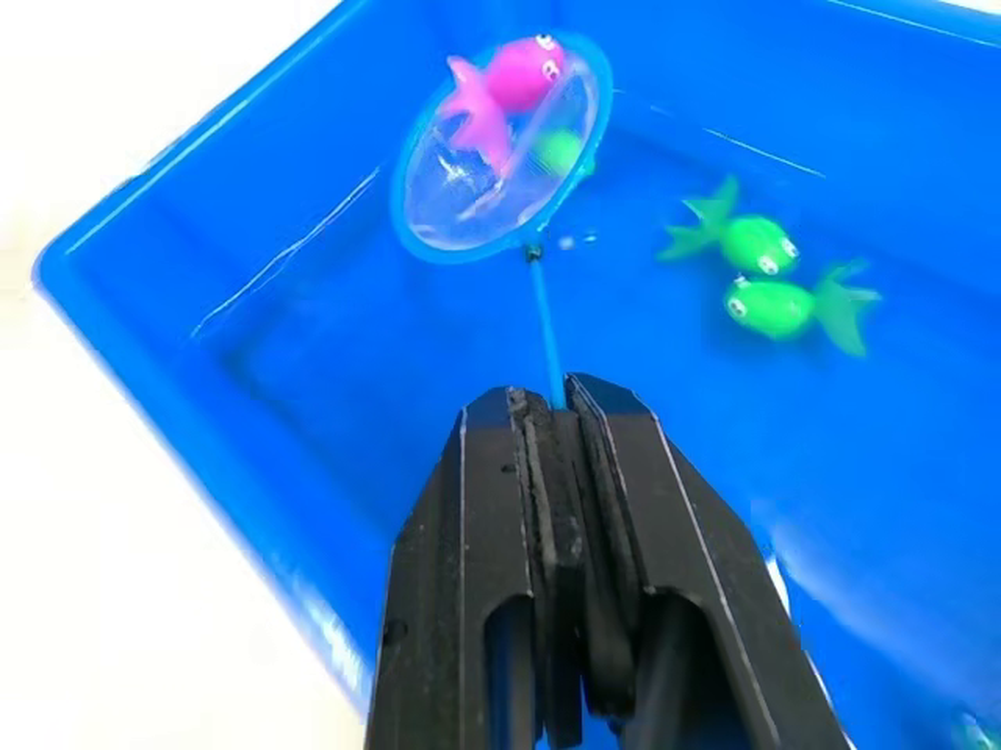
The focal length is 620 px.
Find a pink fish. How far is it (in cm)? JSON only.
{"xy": [505, 91], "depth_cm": 18.1}
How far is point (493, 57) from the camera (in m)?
0.19
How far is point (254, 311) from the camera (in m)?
0.23
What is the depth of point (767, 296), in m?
0.18
